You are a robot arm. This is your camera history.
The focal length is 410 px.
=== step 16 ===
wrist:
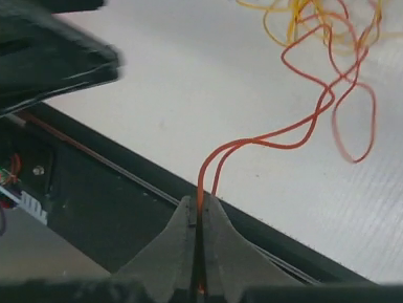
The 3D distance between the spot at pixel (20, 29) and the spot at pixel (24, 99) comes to 28 millimeters.
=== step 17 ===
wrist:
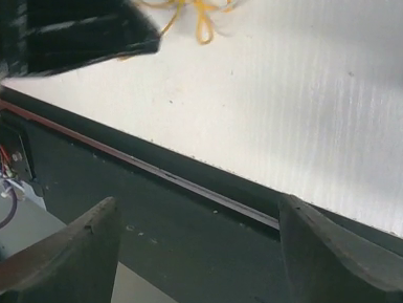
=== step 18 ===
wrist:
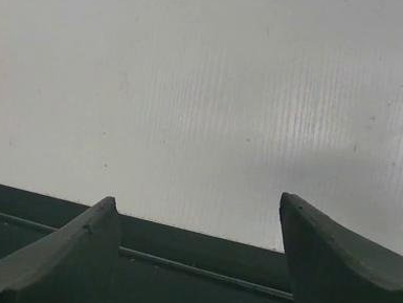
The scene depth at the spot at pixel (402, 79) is 278 millimeters.
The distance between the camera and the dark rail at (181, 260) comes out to 351 millimeters.
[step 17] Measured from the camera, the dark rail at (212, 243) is 320 millimeters away.
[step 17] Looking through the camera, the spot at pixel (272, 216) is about 274 millimeters away.
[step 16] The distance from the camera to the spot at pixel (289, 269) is 392 millimeters.
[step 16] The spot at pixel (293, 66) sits 348 millimeters from the camera.
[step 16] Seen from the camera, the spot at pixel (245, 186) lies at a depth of 395 millimeters.
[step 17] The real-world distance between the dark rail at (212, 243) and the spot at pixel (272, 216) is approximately 66 millimeters.
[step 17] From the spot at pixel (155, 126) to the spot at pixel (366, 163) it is 164 millimeters.
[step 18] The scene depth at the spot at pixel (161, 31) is 340 millimeters.
